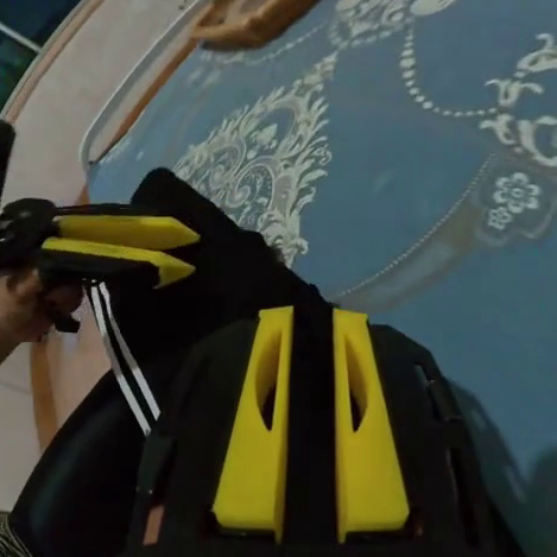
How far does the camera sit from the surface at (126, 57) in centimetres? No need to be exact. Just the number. 353
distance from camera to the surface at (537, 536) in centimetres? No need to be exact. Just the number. 21
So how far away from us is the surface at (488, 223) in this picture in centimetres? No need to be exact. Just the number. 38
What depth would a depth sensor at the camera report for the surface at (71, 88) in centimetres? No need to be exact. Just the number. 341
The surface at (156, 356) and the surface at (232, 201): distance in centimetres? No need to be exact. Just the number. 36
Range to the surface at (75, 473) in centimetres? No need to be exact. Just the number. 57
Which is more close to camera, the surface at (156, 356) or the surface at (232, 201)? surface at (156, 356)
